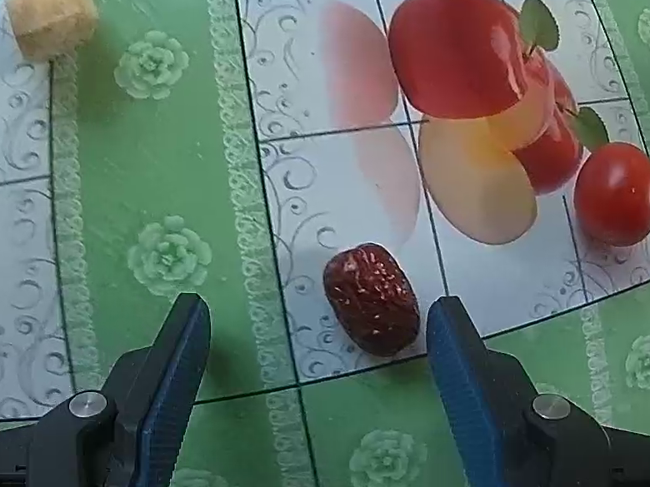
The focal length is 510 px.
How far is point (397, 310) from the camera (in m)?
0.125
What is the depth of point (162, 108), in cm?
14.3
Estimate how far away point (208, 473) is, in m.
0.120
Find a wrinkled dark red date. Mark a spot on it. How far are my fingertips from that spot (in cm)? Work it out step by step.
Where the fingertips would meet: pixel (315, 320), depth: about 13.1 cm
Wrinkled dark red date: pixel (366, 287), depth: about 12.5 cm
Forward = object depth - fingertip depth = 12.5 - 13.1 = -0.6 cm
Right of the fingertips: about 1.2 cm
Down from the fingertips: about -1.0 cm
Total distance = sqrt(forward^2 + right^2 + down^2) = sqrt((-0.6)^2 + 1.2^2 + (-1.0)^2) = 1.7 cm
